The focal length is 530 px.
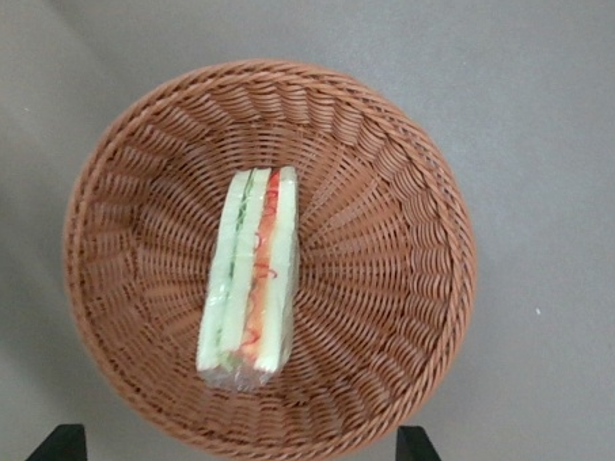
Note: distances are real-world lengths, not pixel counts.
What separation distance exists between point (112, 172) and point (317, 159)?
148 mm

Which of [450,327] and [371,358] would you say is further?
[371,358]

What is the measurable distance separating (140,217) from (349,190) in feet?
0.541

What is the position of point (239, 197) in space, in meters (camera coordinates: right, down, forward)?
(-0.046, -0.022, 0.358)

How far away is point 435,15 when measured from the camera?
381 mm

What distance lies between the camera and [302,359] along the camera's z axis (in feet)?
1.361

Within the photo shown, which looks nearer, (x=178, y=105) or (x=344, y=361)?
(x=178, y=105)

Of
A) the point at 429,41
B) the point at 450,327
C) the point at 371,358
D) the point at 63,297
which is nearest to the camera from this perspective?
the point at 450,327

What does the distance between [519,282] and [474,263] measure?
3.06 inches

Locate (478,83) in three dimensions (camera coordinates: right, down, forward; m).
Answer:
(0.121, -0.104, 0.386)

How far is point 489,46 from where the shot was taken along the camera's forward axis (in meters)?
0.382

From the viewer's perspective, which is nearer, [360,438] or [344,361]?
[360,438]

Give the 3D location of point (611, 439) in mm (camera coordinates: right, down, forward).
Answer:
(245, 169, 422)

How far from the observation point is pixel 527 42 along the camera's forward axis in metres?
0.379

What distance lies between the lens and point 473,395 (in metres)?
0.425

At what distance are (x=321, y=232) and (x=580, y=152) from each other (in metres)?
0.194

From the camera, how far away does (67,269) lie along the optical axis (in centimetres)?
37.9

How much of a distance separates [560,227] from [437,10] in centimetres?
18.0

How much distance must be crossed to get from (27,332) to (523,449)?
1.431ft

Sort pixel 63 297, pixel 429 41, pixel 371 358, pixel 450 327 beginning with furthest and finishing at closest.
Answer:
pixel 63 297 → pixel 371 358 → pixel 429 41 → pixel 450 327

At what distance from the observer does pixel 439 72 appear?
1.269 ft

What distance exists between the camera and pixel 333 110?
363 mm

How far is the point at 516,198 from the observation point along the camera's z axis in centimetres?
39.7
